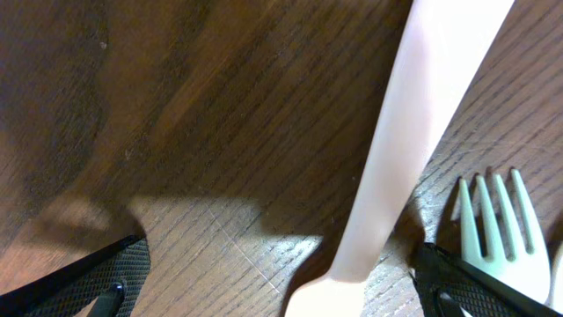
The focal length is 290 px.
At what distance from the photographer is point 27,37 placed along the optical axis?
75 mm

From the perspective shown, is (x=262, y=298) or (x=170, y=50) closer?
(x=170, y=50)

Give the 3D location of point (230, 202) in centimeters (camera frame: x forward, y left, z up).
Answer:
(9.1, 1.5, -1.4)

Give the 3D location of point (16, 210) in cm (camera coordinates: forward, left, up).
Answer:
(9.3, 8.6, -1.7)

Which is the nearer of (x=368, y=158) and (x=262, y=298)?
(x=368, y=158)

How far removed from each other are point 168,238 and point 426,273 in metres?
0.084

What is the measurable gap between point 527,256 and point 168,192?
0.110 meters

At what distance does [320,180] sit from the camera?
88 mm

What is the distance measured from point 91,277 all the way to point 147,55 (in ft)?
0.191

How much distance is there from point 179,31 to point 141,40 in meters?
0.011

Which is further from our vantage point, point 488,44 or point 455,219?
point 455,219

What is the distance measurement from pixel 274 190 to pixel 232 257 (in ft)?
0.097

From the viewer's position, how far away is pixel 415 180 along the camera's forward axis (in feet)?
0.270

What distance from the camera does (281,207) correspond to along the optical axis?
0.298 ft

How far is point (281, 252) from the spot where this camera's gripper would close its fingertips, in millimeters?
4

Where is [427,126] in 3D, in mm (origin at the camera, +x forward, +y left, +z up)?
(76, -40, 8)

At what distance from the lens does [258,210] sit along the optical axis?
0.300 feet

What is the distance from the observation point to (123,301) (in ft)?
0.273

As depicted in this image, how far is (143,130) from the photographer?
0.083m

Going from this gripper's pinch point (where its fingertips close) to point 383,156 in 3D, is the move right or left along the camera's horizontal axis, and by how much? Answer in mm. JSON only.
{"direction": "right", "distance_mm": 29}

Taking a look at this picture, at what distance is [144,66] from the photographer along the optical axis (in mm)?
77

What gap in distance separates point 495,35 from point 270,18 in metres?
0.058

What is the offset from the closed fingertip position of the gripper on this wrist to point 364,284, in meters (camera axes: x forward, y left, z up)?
(0.003, -0.030, -0.009)

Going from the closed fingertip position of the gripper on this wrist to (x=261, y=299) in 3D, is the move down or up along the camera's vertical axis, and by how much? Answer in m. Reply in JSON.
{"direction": "down", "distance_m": 0.018}

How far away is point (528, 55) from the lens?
0.074 m
